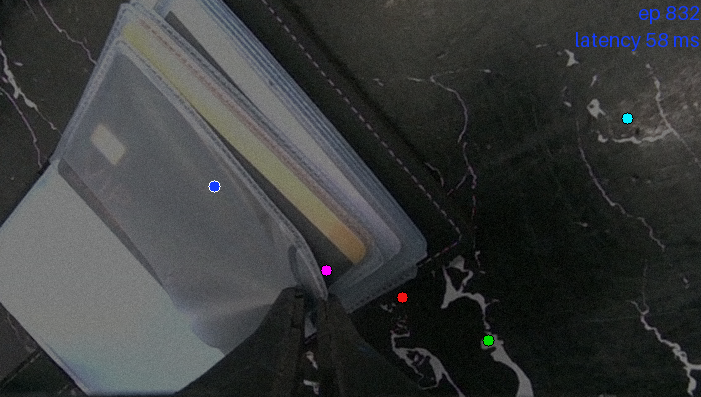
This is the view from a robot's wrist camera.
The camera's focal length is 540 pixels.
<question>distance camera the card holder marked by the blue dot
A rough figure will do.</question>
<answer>I'd say 0.14 meters.</answer>
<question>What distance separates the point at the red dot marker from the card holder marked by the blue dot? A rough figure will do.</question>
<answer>Straight line: 0.06 meters.</answer>
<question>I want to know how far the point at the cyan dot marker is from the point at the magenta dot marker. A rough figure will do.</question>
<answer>approx 0.08 meters</answer>
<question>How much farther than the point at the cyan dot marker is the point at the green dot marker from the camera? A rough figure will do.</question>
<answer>Something like 0.02 meters.</answer>
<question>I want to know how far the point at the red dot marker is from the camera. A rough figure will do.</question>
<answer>I'd estimate 0.16 meters.</answer>
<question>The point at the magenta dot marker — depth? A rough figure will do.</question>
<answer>Roughly 0.14 meters.</answer>
